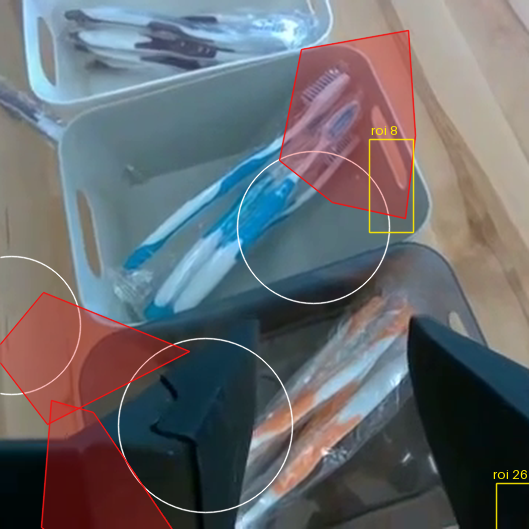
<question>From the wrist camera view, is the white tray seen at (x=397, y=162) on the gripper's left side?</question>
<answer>no</answer>
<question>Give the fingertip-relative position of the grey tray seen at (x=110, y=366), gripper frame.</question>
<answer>left: 0.108 m, down: 0.083 m, forward: 0.117 m</answer>
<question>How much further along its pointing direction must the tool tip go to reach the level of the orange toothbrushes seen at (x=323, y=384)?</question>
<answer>0.127 m</answer>
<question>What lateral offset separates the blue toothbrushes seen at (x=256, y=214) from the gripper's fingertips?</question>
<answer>left: 0.037 m</answer>
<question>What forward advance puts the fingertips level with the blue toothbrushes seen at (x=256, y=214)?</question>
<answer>0.194 m</answer>
